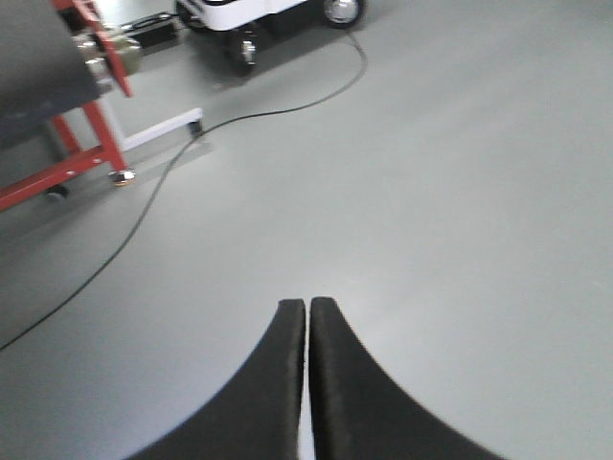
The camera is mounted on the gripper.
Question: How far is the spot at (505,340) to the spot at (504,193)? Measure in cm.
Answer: 48.8

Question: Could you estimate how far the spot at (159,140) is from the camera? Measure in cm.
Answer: 169.7

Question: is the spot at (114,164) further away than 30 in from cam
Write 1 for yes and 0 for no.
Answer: 1

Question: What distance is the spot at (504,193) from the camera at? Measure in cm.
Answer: 144.9

